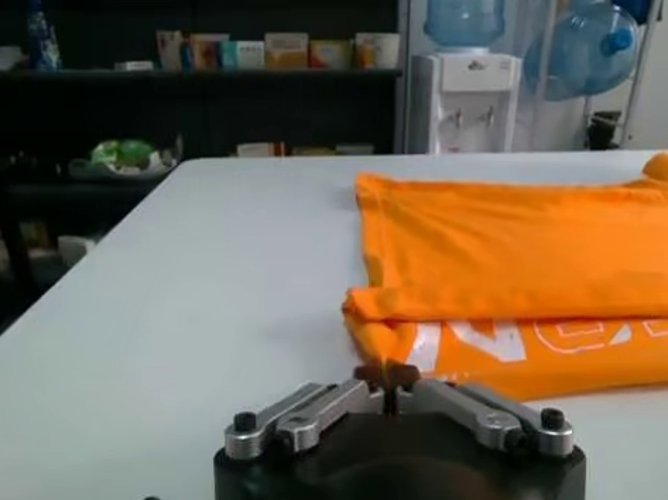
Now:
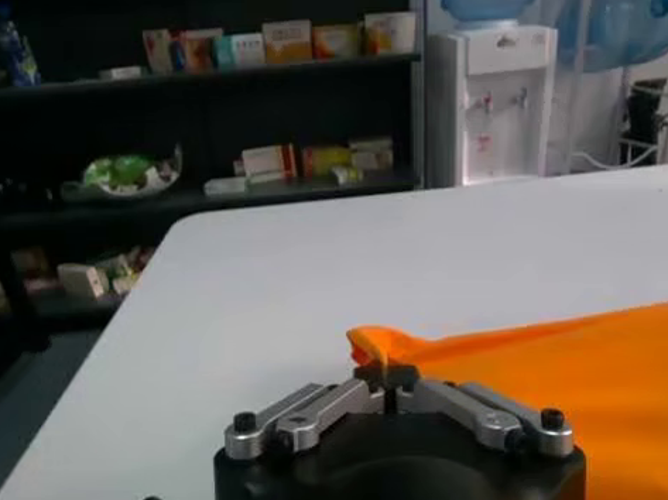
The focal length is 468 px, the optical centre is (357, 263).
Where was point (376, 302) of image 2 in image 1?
[315, 207]
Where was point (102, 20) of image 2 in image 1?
[121, 18]
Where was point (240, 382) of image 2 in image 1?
[221, 235]
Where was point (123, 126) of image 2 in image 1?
[131, 114]
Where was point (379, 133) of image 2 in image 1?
[363, 140]
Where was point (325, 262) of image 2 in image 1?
[287, 188]
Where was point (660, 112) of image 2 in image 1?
[615, 140]
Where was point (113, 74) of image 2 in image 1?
[127, 66]
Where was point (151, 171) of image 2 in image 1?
[154, 155]
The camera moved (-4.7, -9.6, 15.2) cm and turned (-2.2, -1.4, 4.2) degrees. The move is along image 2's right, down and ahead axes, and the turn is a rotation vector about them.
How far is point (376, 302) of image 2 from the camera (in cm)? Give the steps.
Match in image 1: (315, 207)
Lens distortion: small
Without the rotation = (315, 207) rotated by (2.2, 1.4, -4.2) degrees = (322, 192)
Parallax in y = 192 − 302 = -110 px
Pixels from centre = 192 − 263 = -71 px
Depth = (focal length × move down − pixels from centre × move ahead) ÷ parallax = (468 × (-9.6) − (-71) × 15.2) ÷ (-110) = (-4492.8 − (-1079.2)) ÷ (-110) = -3413.6 ÷ (-110) = 31.0 cm
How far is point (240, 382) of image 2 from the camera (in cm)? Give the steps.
Match in image 1: (221, 235)
Lens distortion: small
Without the rotation = (221, 235) rotated by (2.2, 1.4, -4.2) degrees = (231, 227)
Parallax in y = 227 − 382 = -155 px
Pixels from centre = 227 − 263 = -36 px
Depth = (focal length × move down − pixels from centre × move ahead) ÷ parallax = (468 × (-9.6) − (-36) × 15.2) ÷ (-155) = (-4492.8 − (-547.2)) ÷ (-155) = -3945.6 ÷ (-155) = 25.5 cm
